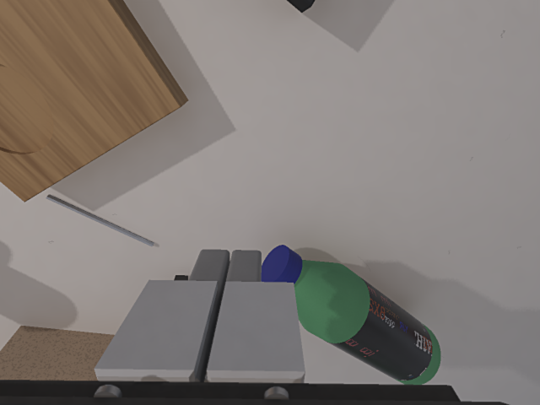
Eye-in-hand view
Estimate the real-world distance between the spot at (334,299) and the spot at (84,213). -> 7.1 in
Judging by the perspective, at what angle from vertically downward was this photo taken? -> 30 deg
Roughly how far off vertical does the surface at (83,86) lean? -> 90 deg
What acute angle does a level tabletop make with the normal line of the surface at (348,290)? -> 28 deg
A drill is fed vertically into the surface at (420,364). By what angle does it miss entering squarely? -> 22 deg
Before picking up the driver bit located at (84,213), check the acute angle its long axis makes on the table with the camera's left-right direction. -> 37 deg
